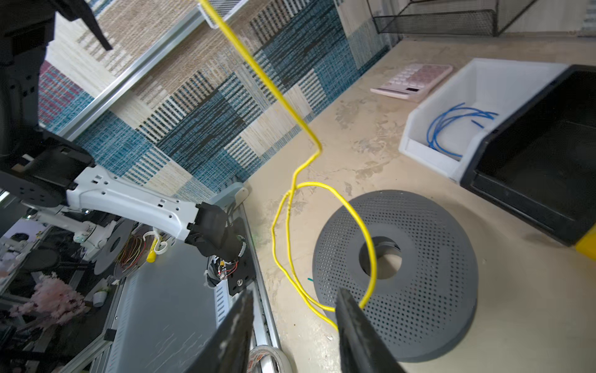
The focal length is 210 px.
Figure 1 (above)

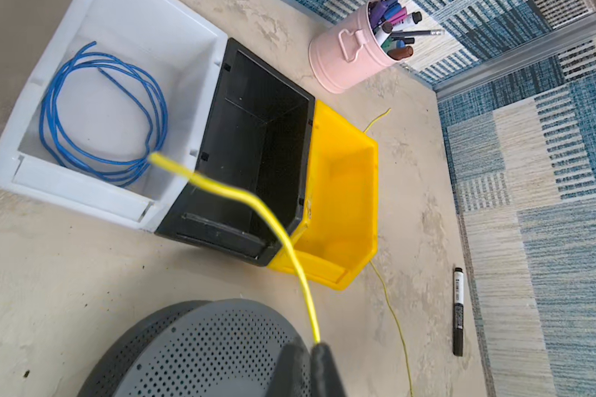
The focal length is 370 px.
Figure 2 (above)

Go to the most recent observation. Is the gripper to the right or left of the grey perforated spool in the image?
right
